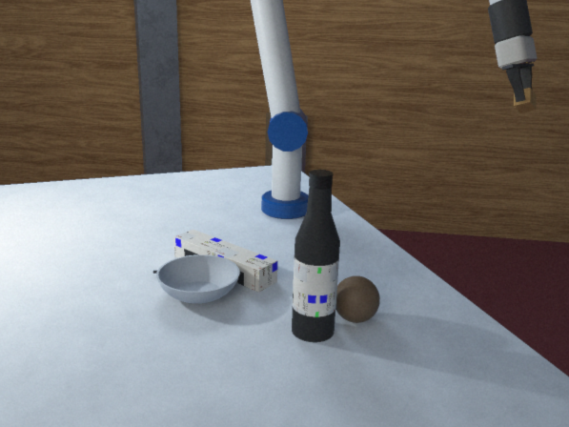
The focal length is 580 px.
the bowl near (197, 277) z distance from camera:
0.934m.
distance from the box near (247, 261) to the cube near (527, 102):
0.644m.
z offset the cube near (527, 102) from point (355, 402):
0.459m.
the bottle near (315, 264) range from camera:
0.744m.
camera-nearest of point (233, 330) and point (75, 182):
Point (233, 330).
